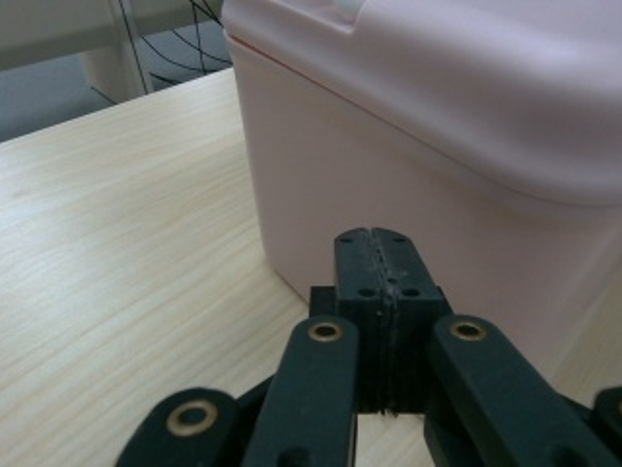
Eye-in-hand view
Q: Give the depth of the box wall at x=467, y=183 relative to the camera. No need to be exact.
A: 9 cm
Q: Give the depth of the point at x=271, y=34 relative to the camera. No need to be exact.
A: 13 cm
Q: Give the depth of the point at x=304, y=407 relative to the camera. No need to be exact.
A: 5 cm
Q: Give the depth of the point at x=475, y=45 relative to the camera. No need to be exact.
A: 9 cm
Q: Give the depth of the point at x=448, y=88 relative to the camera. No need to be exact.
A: 8 cm
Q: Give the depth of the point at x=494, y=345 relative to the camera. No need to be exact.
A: 7 cm
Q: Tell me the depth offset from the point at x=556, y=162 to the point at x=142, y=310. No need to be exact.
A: 14 cm
